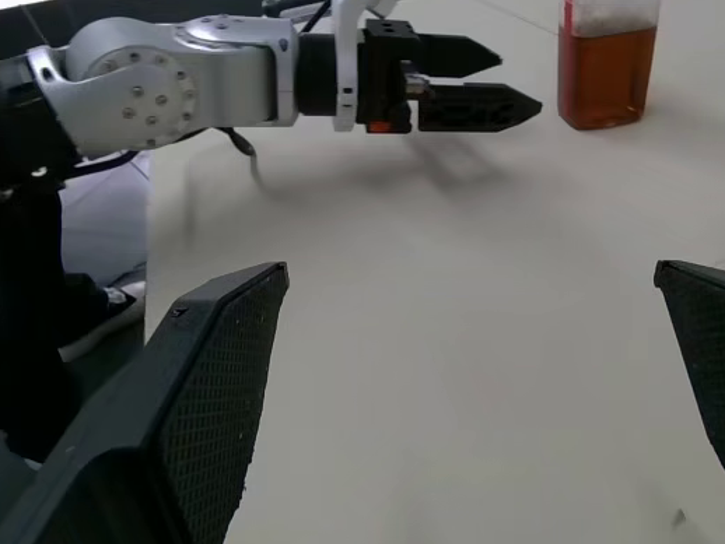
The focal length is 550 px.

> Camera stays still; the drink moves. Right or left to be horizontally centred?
Left
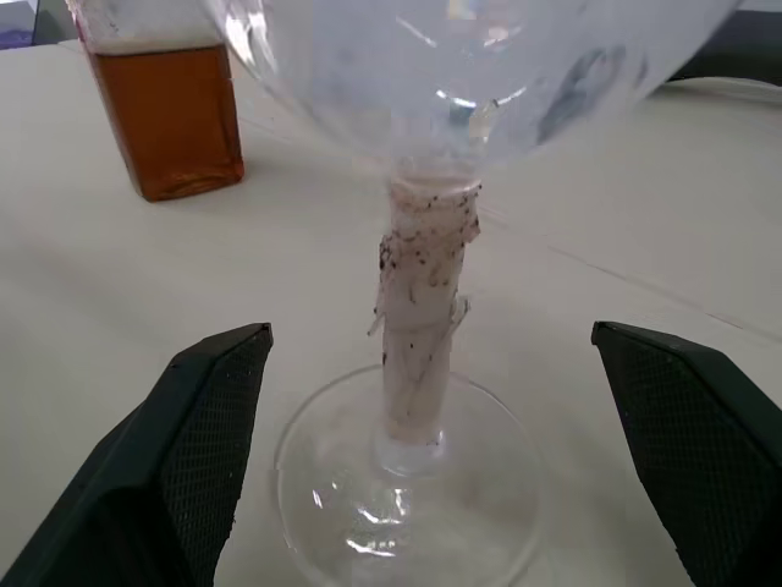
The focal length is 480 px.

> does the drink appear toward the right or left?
Left
